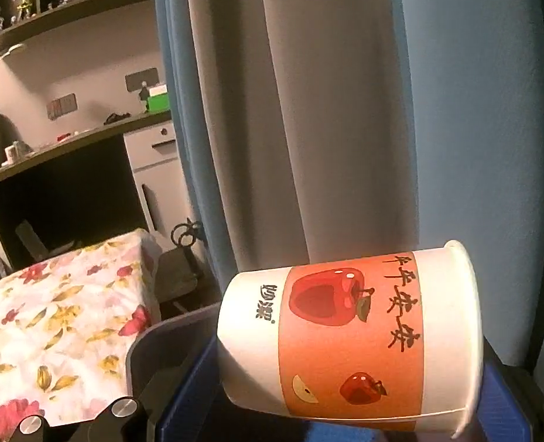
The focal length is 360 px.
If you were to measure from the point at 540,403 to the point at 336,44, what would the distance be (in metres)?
0.280

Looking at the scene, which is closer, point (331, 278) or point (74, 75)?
point (331, 278)

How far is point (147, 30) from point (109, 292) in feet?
5.566

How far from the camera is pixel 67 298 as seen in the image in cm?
45.7

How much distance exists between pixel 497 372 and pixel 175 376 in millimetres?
85

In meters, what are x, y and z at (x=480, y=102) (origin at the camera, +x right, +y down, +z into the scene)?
(0.103, -0.063, 0.156)

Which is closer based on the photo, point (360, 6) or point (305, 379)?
point (305, 379)

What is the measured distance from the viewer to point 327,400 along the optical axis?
95 mm

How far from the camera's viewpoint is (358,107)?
0.283 m

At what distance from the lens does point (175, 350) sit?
0.981 ft

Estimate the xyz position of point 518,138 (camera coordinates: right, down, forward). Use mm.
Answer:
(115, -42, 141)

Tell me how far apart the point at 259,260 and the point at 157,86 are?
4.674 ft

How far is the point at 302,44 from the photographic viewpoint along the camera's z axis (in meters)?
0.282

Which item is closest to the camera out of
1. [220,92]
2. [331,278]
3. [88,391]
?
[331,278]

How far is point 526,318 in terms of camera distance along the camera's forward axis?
0.164 meters

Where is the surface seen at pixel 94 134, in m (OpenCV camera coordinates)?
(-0.694, -0.332, 1.253)

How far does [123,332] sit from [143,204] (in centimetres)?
110.3

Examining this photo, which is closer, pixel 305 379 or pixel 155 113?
pixel 305 379

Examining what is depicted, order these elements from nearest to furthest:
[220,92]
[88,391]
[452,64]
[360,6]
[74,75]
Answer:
[452,64] → [360,6] → [88,391] → [220,92] → [74,75]

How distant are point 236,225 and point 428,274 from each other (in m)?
0.371

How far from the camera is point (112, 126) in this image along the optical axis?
1.269m

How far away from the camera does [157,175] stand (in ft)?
4.502

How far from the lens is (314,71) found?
0.288m
